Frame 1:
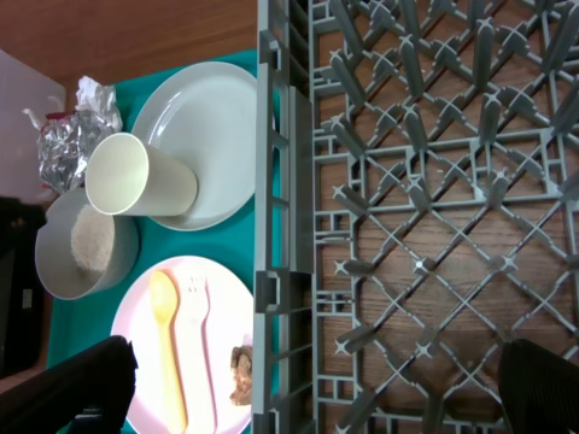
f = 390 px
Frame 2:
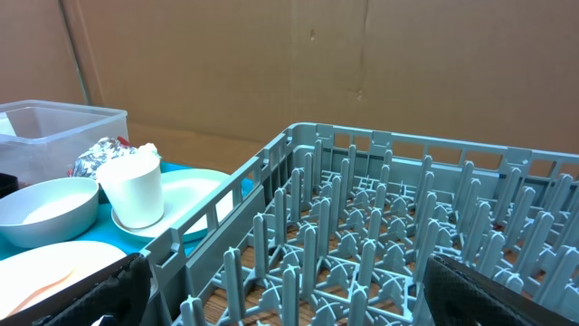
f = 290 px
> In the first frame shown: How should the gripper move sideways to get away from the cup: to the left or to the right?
Right
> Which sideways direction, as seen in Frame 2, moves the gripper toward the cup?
Left
